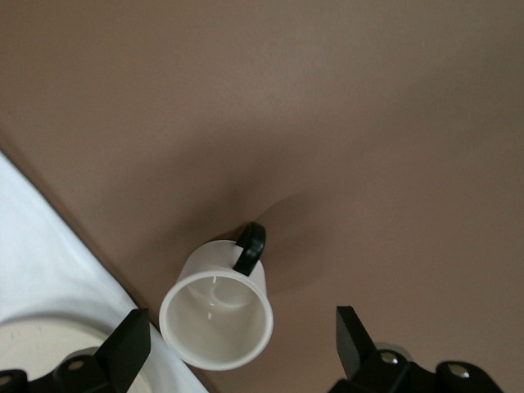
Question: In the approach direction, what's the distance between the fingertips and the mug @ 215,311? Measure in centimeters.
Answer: 18.4

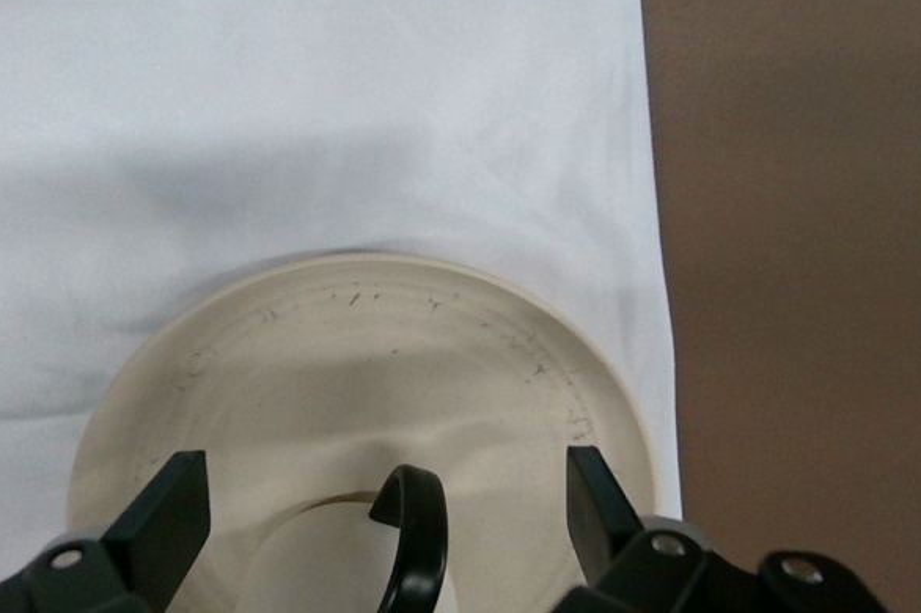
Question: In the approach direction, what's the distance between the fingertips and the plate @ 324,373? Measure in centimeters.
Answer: 8.3

